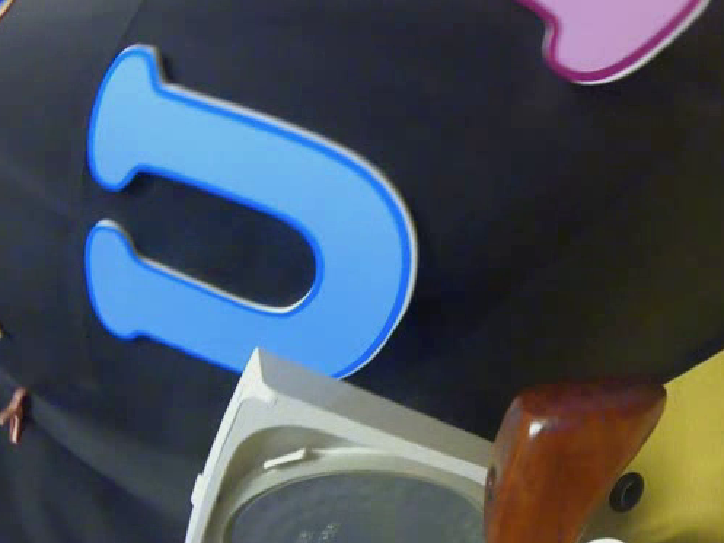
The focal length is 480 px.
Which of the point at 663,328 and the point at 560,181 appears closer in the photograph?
the point at 560,181

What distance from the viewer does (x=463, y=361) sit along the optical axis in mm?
403

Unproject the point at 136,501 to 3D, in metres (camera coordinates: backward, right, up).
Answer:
(-0.623, -0.412, -0.380)

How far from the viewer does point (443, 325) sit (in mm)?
379

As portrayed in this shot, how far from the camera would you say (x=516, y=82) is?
240 mm

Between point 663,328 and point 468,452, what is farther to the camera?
point 663,328

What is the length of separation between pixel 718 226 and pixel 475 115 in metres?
0.206

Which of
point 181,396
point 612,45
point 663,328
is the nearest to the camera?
point 612,45

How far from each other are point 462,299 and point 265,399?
200 millimetres

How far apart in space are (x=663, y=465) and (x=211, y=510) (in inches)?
18.96

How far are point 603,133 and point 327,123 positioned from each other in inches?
6.65

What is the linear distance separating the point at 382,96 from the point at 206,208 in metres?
0.156

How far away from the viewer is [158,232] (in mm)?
359

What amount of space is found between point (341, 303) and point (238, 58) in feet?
0.732

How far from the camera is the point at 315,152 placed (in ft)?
0.964

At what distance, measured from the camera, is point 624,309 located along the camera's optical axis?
1.149ft

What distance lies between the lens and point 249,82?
0.903 feet

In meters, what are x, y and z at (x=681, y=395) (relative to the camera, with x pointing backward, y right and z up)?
(-0.443, 0.380, -0.161)

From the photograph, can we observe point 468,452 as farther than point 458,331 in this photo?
No

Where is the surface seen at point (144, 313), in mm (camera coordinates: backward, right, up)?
(-431, -221, -34)

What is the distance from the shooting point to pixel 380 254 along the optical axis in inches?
13.11

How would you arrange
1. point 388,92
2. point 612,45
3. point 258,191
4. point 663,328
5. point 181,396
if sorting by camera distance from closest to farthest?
1. point 612,45
2. point 388,92
3. point 258,191
4. point 663,328
5. point 181,396

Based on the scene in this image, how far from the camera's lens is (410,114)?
269 mm
